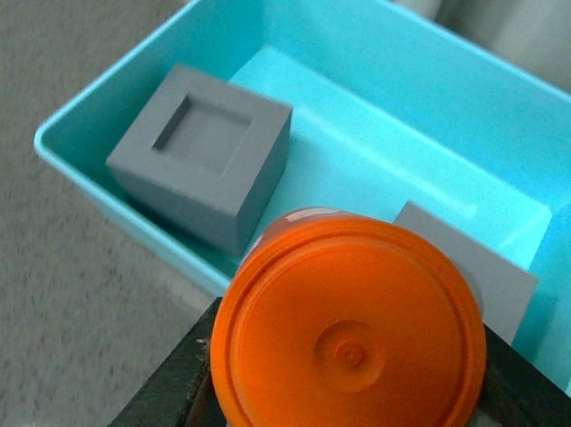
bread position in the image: Can't see any bread.
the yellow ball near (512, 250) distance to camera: Not visible.
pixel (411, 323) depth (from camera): 0.074 meters.
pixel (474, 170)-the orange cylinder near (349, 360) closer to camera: The orange cylinder near (349, 360).
